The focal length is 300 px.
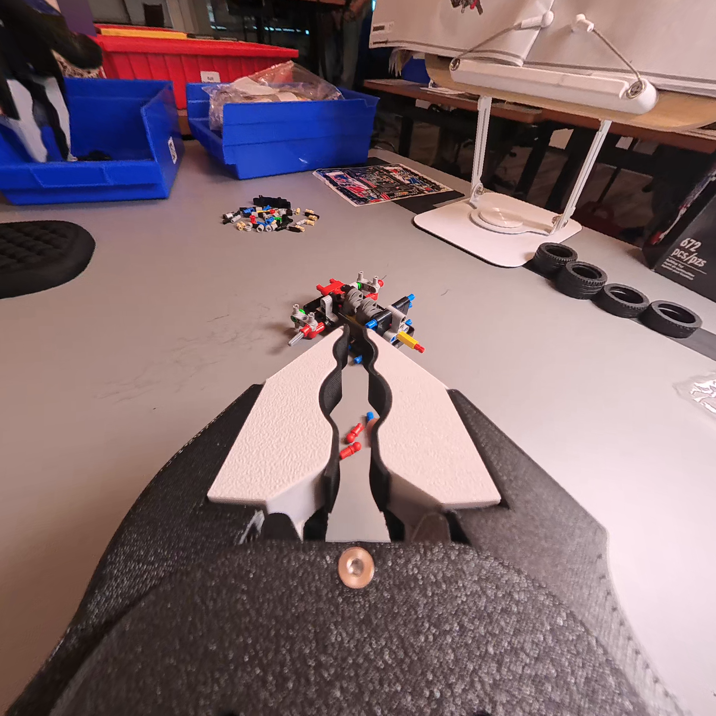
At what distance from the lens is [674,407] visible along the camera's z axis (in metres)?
0.23

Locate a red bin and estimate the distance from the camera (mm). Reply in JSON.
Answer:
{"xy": [194, 58], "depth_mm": 631}

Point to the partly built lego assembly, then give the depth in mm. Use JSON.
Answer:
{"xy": [356, 306], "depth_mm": 247}

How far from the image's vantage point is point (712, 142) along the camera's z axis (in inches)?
38.33

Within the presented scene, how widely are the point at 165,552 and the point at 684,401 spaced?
34.2cm

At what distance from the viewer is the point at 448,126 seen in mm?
1704

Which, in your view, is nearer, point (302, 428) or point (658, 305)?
point (302, 428)

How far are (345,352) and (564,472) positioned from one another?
0.17 meters

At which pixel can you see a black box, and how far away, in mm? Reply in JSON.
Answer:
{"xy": [689, 248], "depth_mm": 340}

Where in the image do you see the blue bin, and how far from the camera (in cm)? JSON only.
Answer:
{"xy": [116, 174], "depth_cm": 38.6}

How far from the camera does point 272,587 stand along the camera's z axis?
0.155ft

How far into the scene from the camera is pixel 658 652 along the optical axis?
0.441ft

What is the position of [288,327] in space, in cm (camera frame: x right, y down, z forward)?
(-6.2, -2.7, 26.9)

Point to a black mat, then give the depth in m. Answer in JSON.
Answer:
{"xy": [38, 256], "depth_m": 0.287}

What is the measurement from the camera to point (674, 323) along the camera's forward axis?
0.919ft

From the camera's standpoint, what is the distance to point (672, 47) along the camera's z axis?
0.781ft

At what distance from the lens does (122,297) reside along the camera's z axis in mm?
283

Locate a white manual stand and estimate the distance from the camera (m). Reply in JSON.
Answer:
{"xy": [496, 228], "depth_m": 0.415}

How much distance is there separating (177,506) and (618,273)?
1.599ft

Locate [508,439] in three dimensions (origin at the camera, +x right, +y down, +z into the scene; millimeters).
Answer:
(39, 21, 78)

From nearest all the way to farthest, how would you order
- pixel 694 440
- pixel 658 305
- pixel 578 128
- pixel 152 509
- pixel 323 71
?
pixel 152 509 → pixel 694 440 → pixel 658 305 → pixel 578 128 → pixel 323 71

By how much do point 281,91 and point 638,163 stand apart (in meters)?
1.50

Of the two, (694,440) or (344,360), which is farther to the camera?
(694,440)
